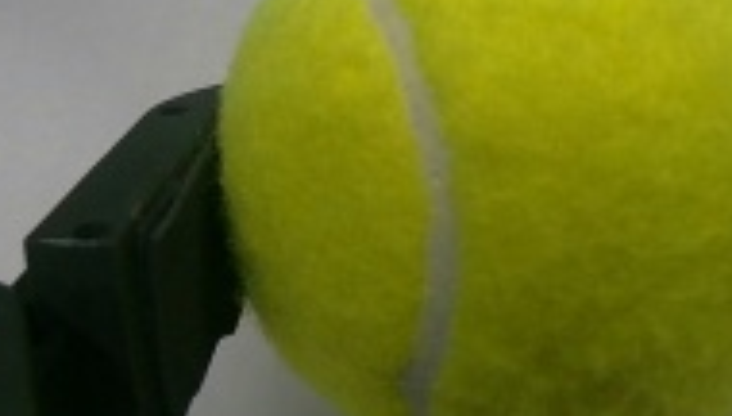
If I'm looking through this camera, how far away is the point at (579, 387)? 5.9 cm
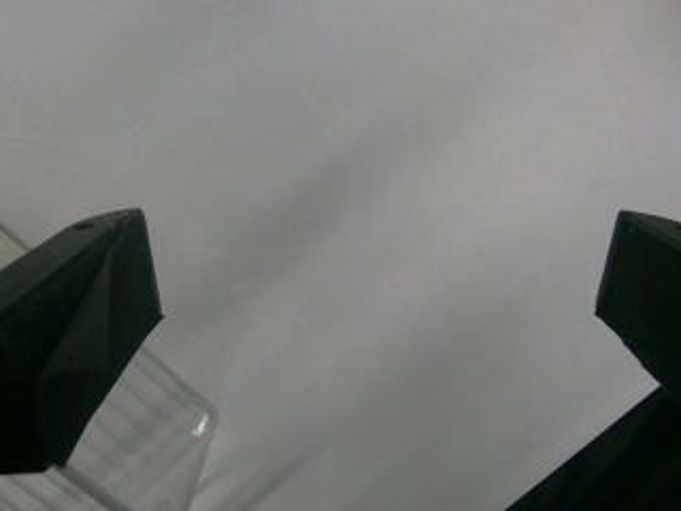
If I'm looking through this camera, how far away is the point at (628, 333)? 8.6 cm
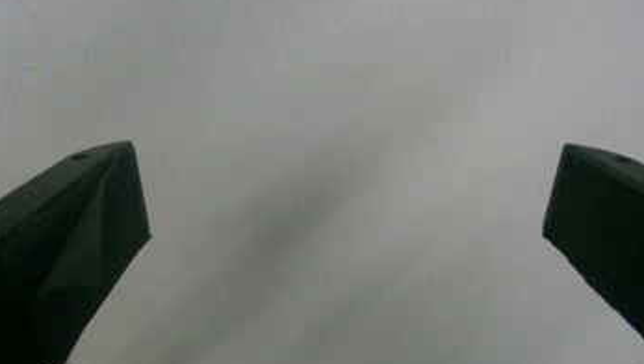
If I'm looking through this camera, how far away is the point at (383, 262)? 16.5 cm
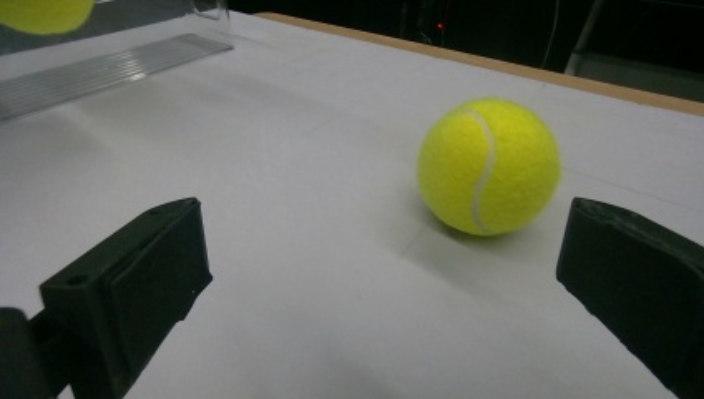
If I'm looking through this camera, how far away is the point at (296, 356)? 13.8 cm
